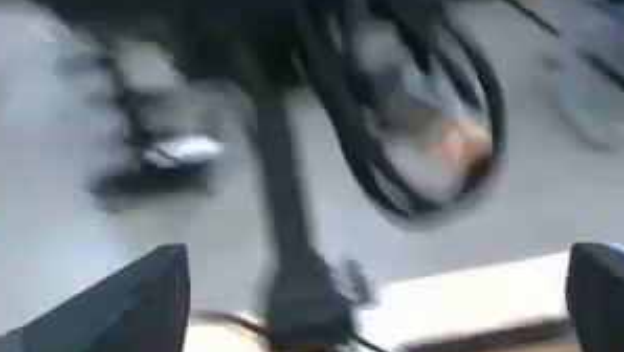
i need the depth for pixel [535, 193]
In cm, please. Around 233 cm.
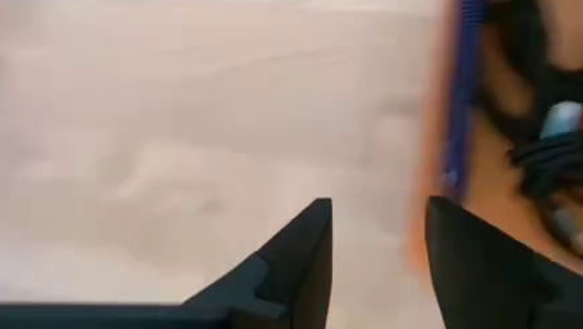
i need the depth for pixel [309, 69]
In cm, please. Around 26 cm.
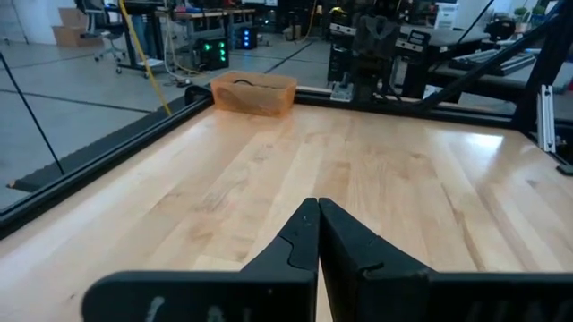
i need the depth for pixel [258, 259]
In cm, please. Around 6 cm.
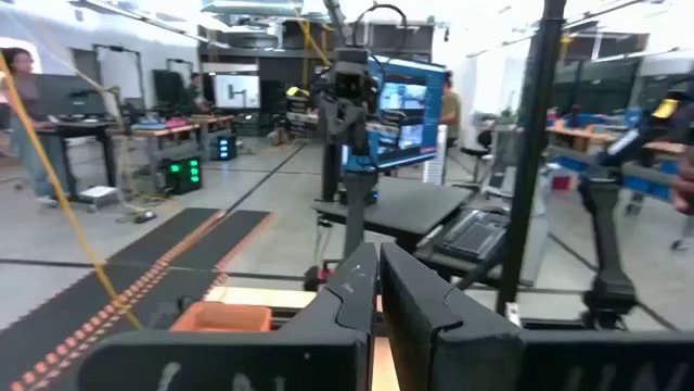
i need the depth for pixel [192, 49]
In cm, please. Around 548 cm.
